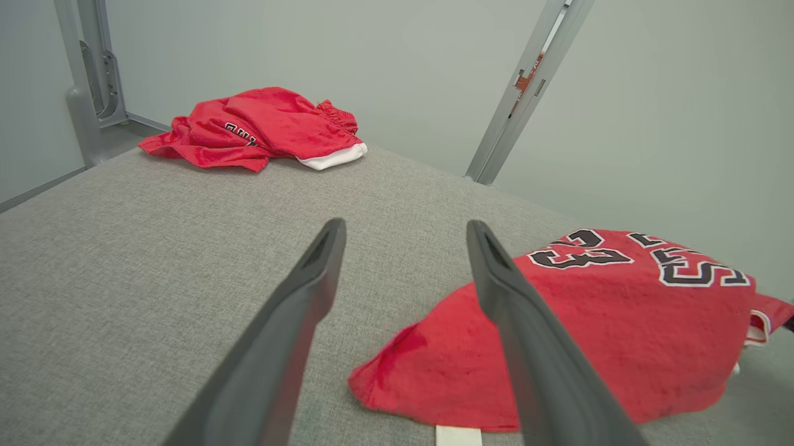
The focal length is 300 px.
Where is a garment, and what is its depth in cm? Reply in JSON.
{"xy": [263, 124], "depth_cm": 31.5}
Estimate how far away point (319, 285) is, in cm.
7.9
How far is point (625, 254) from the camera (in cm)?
24.5
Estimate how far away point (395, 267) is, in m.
0.245
